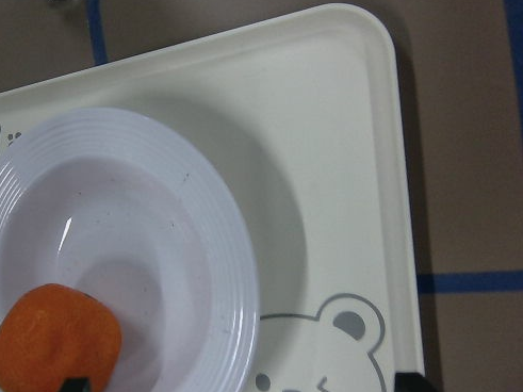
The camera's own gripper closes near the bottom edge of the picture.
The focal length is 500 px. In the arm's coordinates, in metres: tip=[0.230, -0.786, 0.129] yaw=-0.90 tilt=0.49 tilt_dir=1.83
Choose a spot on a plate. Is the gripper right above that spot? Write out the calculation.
Plate: at (101, 203)
Spot straight below the gripper: (326, 325)
Gap right in the image: about -0.148 m
Gap up in the image: about 0.075 m
Image right, in the arm's axes = (cos(yaw), sin(yaw)) = (cos(-0.90), sin(-0.90)) = (0.622, -0.783)
Image up, in the arm's axes = (-sin(yaw), cos(yaw)) = (0.783, 0.622)
Move = gap right * image right + gap up * image up = -0.148 * (0.622, -0.783) + 0.075 * (0.783, 0.622) = (-0.033, 0.163) m
Target = tip + move = (0.230, -0.786) + (-0.033, 0.163) = (0.197, -0.623) m
Length of the move = sqrt((-0.033)^2 + 0.163^2) = 0.166 m
Lined up (within 0.02 m)? 0.166 >= 0.02, so no
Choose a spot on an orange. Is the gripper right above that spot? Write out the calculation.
Orange: at (56, 335)
Spot straight below the gripper: (326, 325)
Gap right in the image: about -0.137 m
Gap up in the image: about -0.002 m
Image right, in the arm's axes = (cos(yaw), sin(yaw)) = (cos(-0.90), sin(-0.90)) = (0.622, -0.783)
Image up, in the arm's axes = (-sin(yaw), cos(yaw)) = (0.783, 0.622)
Move = gap right * image right + gap up * image up = -0.137 * (0.622, -0.783) + (-0.002) * (0.783, 0.622) = (-0.087, 0.106) m
Target = tip + move = (0.230, -0.786) + (-0.087, 0.106) = (0.143, -0.680) m
Length of the move = sqrt((-0.087)^2 + 0.106^2) = 0.137 m
Lined up (within 0.02 m)? 0.137 >= 0.02, so no
